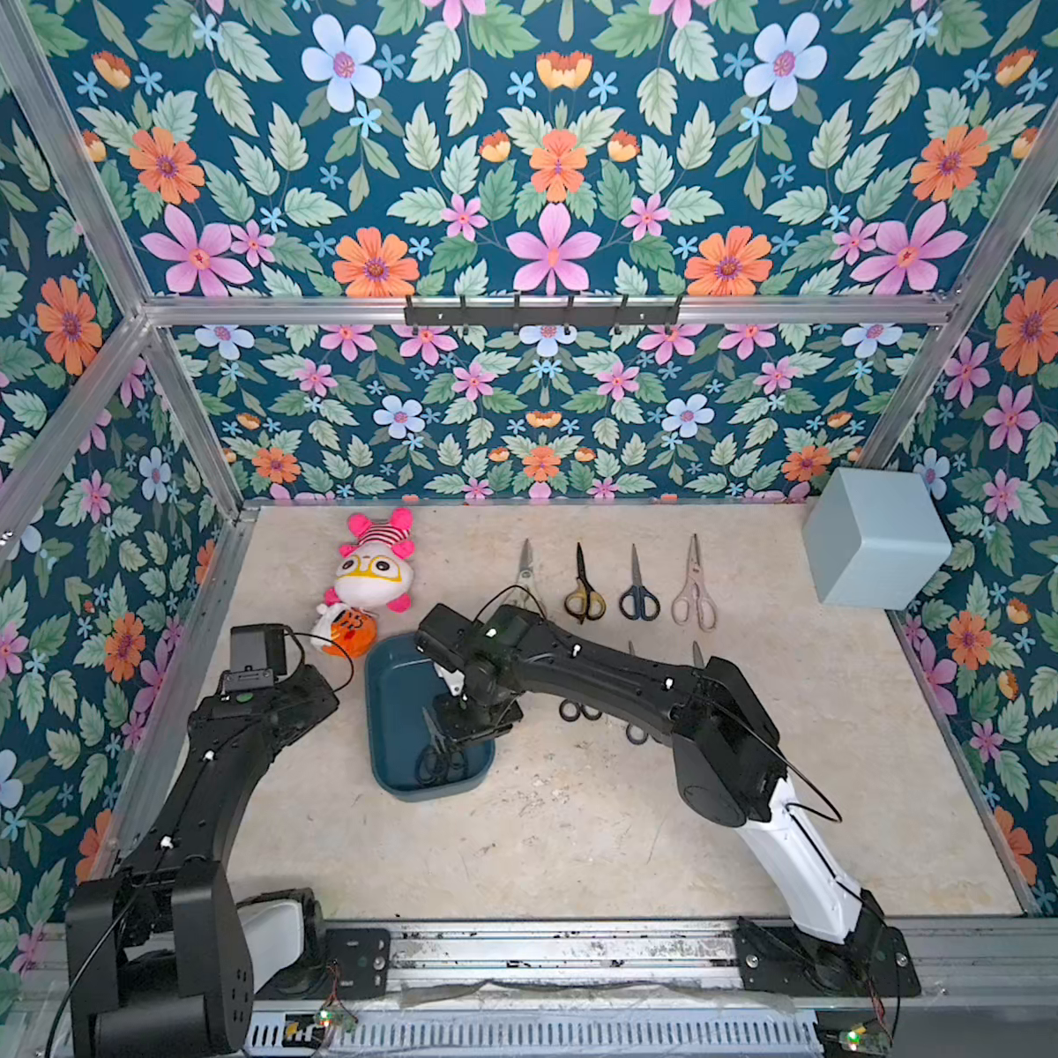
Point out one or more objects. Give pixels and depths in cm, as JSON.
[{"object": "small black scissors", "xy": [639, 601], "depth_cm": 108.1}, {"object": "yellow black scissors", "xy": [585, 602], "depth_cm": 107.4}, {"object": "pink handled scissors", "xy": [695, 603], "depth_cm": 108.6}, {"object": "pink white plush doll", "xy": [373, 573], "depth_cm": 103.1}, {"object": "grey cube box", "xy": [875, 539], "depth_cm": 96.9}, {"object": "black hook rail", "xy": [464, 316], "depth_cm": 94.2}]
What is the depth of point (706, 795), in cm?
56.0
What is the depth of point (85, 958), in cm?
40.4
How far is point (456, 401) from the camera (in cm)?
110.6
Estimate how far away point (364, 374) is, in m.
1.056
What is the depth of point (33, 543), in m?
0.784
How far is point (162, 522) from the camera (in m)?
1.054
